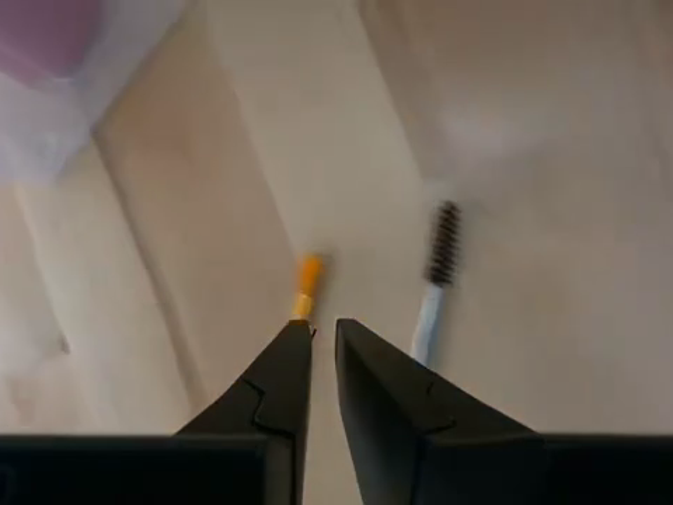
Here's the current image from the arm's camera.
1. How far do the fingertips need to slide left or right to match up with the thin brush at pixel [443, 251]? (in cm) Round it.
right 4 cm
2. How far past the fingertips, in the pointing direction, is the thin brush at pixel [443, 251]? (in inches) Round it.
1 in
